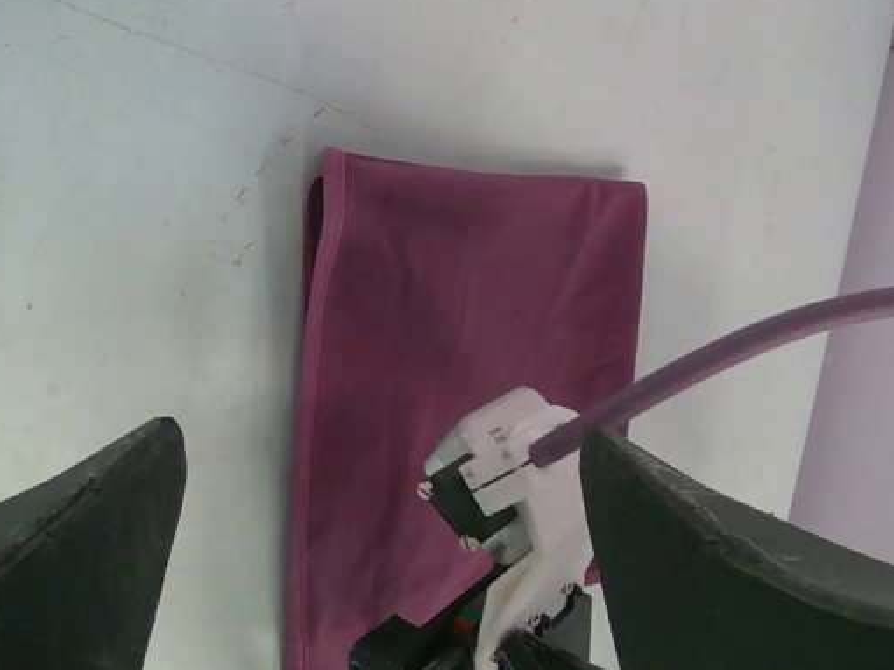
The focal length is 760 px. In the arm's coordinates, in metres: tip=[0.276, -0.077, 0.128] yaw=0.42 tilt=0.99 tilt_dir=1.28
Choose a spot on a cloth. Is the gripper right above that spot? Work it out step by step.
Cloth: pixel (474, 269)
Spot straight below the gripper: (105, 361)
Offset right in the image ~ 0.176 m
Offset up in the image ~ 0.020 m
Image right, in the arm's axes = (cos(yaw), sin(yaw)) = (cos(0.42), sin(0.42)) = (0.913, 0.408)
Image up, in the arm's axes = (-sin(yaw), cos(yaw)) = (-0.408, 0.913)
Move = offset right * image right + offset up * image up = 0.176 * (0.913, 0.408) + 0.020 * (-0.408, 0.913) = (0.153, 0.090) m
Target = tip + move = (0.276, -0.077) + (0.153, 0.090) = (0.429, 0.013) m
Length of the move = sqrt(0.153**2 + 0.090**2) = 0.178 m
Lined up (within 0.02 m)? 0.178 >= 0.02, so no
